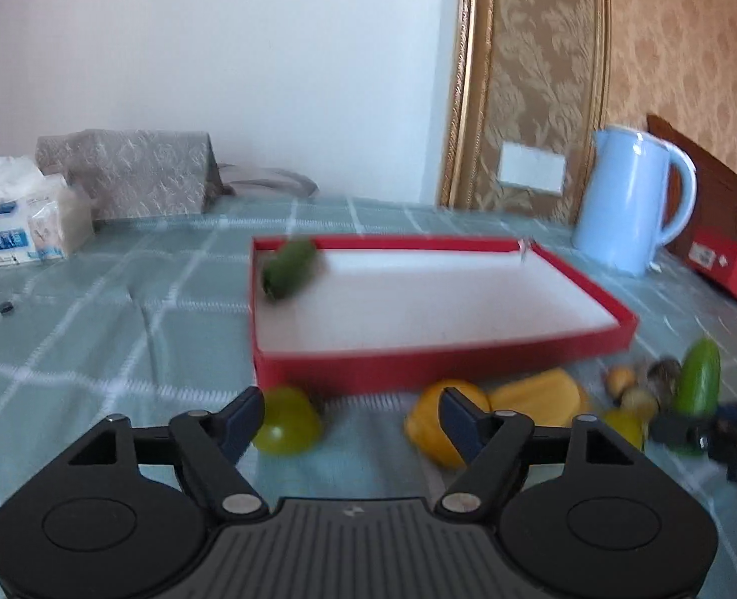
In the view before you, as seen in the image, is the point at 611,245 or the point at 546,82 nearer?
the point at 611,245

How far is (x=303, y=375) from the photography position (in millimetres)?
189

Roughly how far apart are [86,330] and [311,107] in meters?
0.643

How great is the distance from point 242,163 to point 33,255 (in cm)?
49.9

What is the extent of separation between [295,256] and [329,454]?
181mm

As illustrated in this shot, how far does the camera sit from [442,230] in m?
0.539

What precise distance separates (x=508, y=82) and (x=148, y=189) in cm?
70.0

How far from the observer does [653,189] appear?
1.512 feet

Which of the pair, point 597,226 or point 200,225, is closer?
point 200,225

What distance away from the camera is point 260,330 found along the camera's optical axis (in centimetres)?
25.9

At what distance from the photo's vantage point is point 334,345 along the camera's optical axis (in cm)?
25.3

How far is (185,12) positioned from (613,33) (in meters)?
1.000

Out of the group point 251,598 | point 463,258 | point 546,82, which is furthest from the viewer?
point 546,82

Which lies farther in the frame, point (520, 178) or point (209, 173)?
point (520, 178)

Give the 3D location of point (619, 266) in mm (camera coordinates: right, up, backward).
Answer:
(411, 54, -511)

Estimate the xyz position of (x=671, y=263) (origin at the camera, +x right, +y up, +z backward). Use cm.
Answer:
(67.8, 8.3, -63.0)

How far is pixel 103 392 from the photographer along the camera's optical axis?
18.0 centimetres

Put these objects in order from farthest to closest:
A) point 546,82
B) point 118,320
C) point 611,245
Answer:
point 546,82 > point 611,245 > point 118,320

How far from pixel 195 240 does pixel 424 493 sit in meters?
0.371

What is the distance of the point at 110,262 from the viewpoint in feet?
1.088

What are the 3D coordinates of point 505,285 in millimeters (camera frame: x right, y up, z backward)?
(144, 15, -375)

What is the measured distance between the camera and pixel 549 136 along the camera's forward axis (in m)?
0.712

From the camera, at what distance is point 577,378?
0.823 feet
